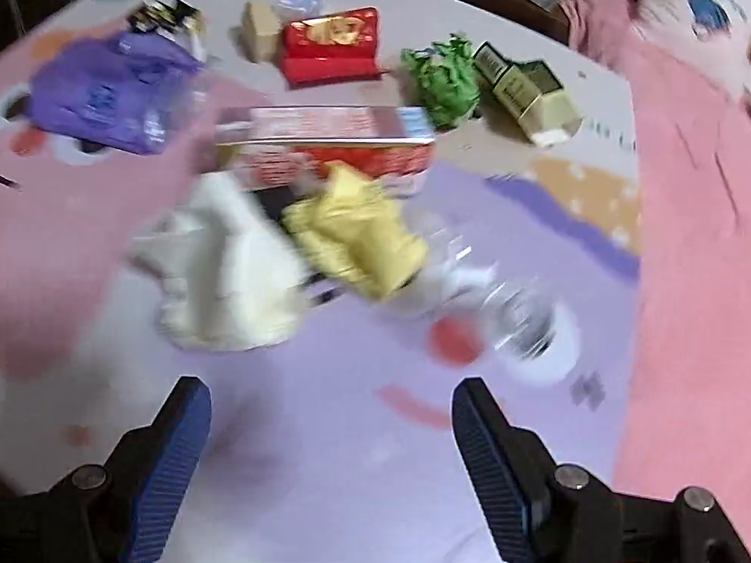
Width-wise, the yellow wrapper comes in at 7.5 centimeters.
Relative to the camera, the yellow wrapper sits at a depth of 28.8 centimeters.
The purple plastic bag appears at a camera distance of 33.4 centimeters.
